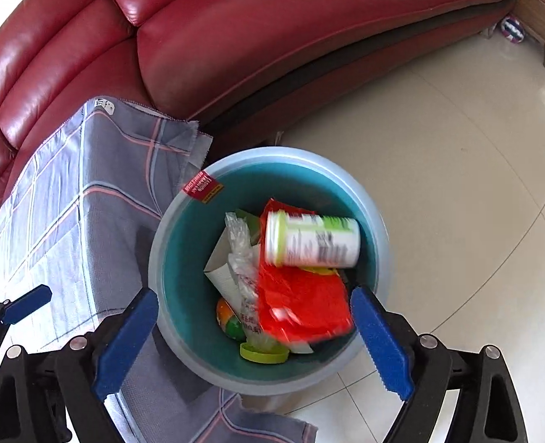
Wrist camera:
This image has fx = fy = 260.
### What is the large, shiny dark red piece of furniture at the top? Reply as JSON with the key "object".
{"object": "sofa"}

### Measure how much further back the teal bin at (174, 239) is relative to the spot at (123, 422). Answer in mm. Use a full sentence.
The teal bin at (174, 239) is more remote from the camera than the spot at (123, 422) by 125 millimeters.

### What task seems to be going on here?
Putting trash into a bin

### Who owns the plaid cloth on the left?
The photo can't show who owns the cloth.

